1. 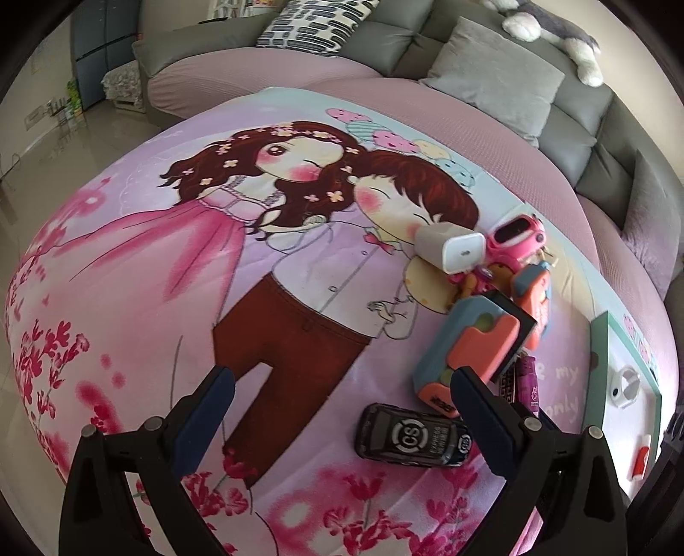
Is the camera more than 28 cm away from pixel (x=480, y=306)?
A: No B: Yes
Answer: A
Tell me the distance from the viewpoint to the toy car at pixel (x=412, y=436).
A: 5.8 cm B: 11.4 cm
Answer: B
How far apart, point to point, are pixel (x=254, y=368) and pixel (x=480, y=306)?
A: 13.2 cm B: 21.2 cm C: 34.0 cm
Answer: A
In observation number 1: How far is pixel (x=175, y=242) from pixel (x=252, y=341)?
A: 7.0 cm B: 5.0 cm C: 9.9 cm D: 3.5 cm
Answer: C
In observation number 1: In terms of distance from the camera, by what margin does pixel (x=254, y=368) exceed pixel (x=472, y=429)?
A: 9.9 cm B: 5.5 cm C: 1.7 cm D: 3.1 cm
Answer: B
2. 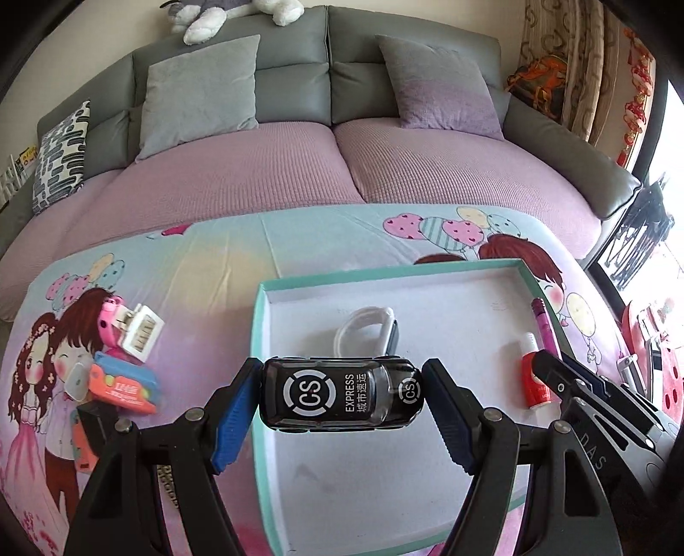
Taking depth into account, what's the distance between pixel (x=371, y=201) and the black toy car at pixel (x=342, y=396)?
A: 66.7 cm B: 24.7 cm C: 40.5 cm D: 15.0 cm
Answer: C
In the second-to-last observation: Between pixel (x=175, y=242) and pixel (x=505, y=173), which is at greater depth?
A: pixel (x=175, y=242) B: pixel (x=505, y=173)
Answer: B
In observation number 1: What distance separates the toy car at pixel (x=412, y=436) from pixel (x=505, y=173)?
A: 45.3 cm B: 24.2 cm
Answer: A
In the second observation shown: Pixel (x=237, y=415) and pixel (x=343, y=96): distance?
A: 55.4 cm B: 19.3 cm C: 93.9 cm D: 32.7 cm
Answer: C
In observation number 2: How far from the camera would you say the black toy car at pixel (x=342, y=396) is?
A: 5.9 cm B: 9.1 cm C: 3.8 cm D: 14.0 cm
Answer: B
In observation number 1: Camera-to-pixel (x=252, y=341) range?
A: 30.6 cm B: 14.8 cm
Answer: B
